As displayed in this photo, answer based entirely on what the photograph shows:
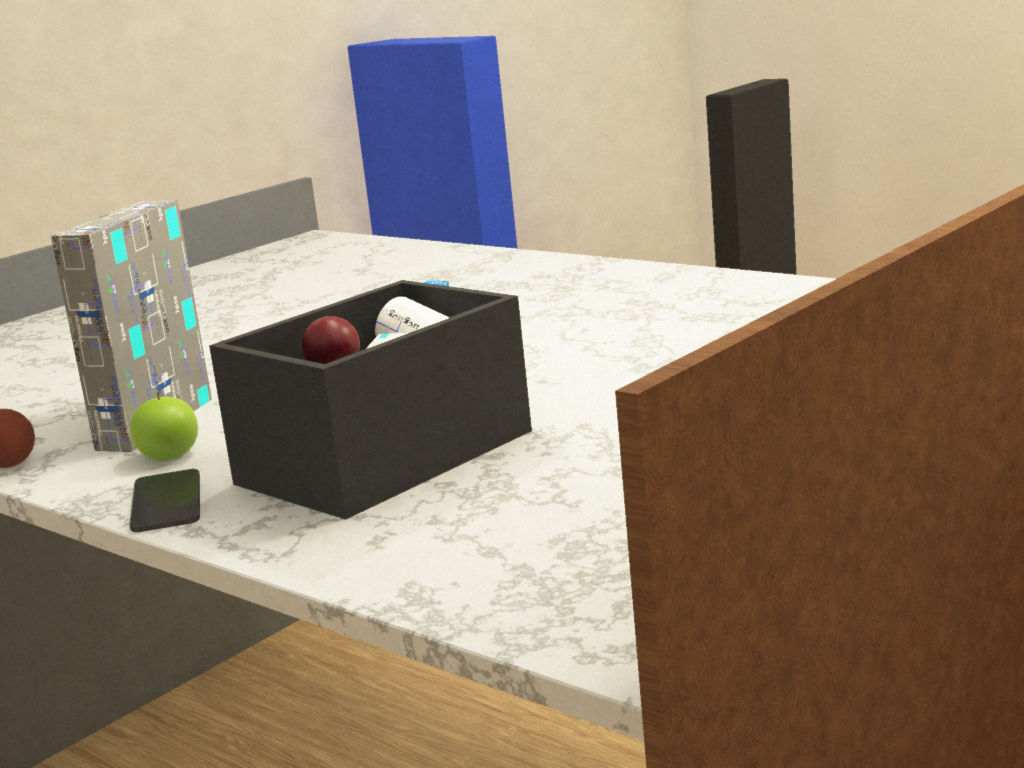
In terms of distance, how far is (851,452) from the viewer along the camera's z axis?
4.220 feet

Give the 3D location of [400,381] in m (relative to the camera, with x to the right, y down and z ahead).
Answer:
(-0.122, -0.003, 1.587)

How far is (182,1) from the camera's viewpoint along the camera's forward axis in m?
4.095

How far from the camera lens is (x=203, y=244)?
285.3 centimetres

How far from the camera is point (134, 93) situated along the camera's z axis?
13.402 feet

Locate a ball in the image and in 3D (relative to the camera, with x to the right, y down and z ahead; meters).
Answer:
[329,340], at (-0.207, -0.049, 1.651)

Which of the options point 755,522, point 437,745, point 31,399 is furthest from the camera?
point 437,745

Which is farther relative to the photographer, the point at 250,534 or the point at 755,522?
the point at 250,534

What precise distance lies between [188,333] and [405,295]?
32.8 centimetres

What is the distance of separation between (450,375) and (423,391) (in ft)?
0.144

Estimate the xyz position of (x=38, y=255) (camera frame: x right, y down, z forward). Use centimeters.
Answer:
(-84.1, -22.8, 258.5)

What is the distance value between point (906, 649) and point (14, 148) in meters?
3.198

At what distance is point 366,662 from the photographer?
2.966m

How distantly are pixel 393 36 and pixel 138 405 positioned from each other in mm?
2810

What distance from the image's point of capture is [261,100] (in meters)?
4.273

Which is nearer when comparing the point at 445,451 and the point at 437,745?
the point at 445,451

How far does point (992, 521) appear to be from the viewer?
5.099 ft

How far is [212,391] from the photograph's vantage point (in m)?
2.046
